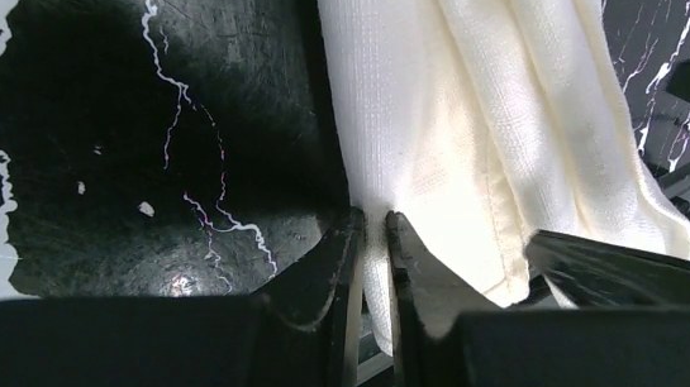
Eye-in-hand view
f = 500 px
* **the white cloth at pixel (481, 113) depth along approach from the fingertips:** 1.0 in
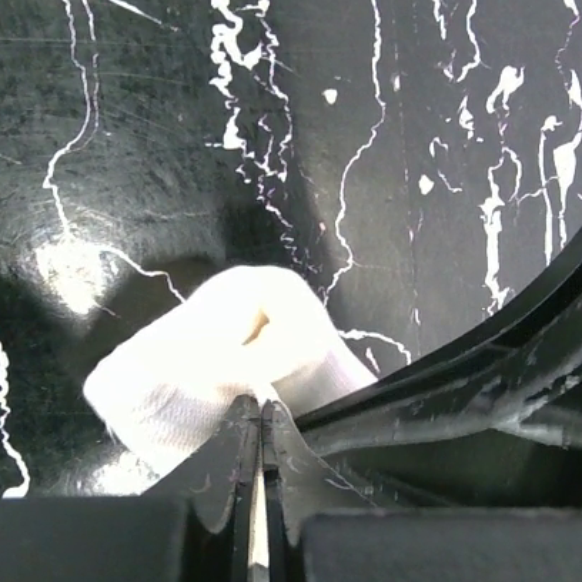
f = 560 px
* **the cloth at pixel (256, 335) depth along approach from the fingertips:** 0.7 in
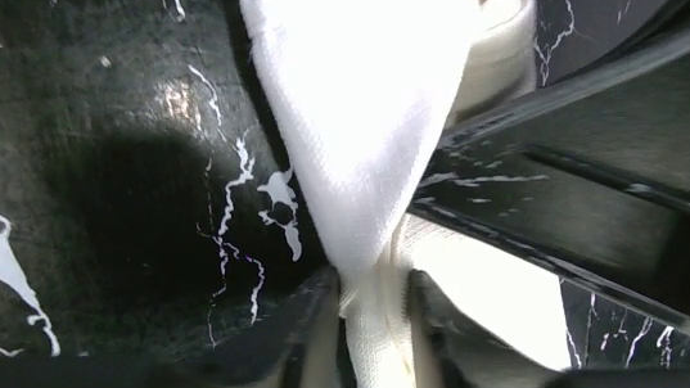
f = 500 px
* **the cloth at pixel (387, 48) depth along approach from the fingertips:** 1.3 in
